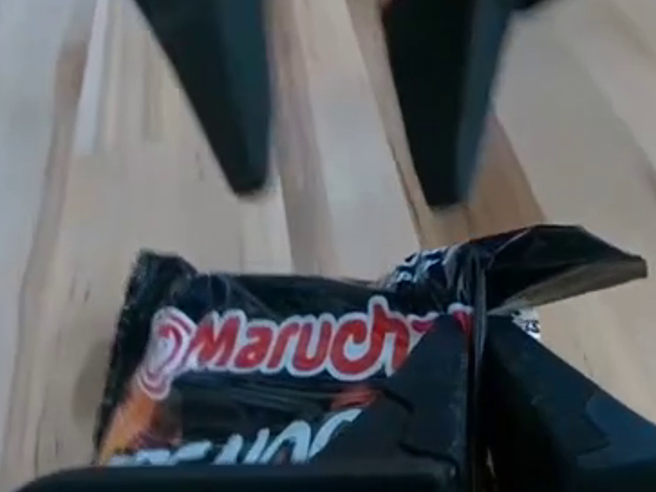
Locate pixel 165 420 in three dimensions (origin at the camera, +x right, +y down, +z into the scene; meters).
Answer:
(-0.036, 0.039, 0.140)

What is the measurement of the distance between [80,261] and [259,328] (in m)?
0.119

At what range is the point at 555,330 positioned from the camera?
0.167 metres

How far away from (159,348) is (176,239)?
0.265 feet

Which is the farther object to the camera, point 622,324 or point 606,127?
point 606,127

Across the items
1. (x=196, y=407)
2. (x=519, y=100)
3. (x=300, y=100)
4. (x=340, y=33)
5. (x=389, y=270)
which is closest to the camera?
(x=196, y=407)

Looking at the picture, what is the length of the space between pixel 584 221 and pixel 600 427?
0.138 m

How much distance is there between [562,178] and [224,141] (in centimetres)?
13.2

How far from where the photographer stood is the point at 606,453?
0.057 meters

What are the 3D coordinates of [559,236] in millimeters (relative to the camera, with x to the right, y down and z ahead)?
(47, -2, 113)

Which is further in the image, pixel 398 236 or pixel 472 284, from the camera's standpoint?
pixel 398 236

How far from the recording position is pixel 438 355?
0.281 feet

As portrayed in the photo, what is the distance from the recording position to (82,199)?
0.252 metres

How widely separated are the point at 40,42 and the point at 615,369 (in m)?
0.323

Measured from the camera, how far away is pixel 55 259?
0.236 meters

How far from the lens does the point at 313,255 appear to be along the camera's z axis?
0.206 meters

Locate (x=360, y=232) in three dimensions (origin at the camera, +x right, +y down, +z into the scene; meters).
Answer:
(0.012, -0.005, 0.207)

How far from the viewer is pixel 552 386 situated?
0.239 feet

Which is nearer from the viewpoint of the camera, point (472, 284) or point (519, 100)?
point (472, 284)

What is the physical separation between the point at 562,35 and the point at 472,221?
0.106 m

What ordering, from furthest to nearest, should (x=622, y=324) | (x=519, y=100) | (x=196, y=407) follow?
(x=519, y=100) > (x=622, y=324) > (x=196, y=407)

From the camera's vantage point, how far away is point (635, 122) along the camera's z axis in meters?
0.203

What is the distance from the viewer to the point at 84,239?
0.238 meters
